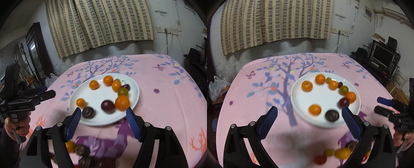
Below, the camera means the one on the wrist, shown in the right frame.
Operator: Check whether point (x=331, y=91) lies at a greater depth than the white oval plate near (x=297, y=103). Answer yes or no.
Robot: Yes.
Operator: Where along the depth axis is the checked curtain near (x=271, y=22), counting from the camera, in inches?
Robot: 20.7 inches.
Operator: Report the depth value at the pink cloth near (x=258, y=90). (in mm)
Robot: 288 millimeters.
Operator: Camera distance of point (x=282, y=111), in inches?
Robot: 9.5 inches.
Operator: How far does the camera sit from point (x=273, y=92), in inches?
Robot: 11.6 inches.
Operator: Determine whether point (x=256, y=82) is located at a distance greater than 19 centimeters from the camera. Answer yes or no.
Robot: Yes.
